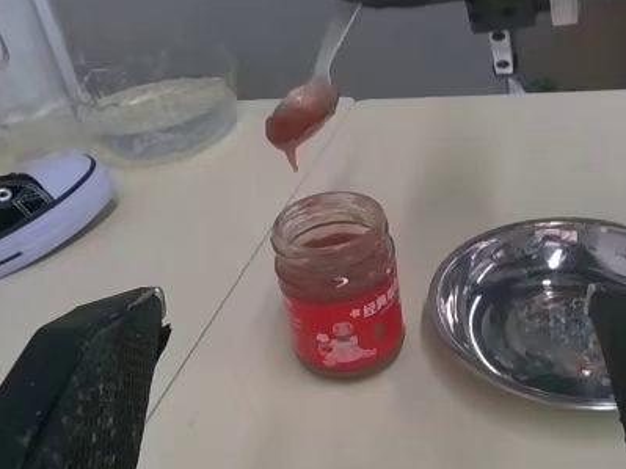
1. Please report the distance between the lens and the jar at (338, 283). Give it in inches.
10.2 inches
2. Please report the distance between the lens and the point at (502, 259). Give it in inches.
12.7 inches
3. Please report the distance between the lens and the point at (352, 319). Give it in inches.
10.6 inches
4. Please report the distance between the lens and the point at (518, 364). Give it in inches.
10.9 inches
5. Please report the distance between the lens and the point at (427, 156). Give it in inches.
19.2 inches
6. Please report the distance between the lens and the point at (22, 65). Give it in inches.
21.6 inches
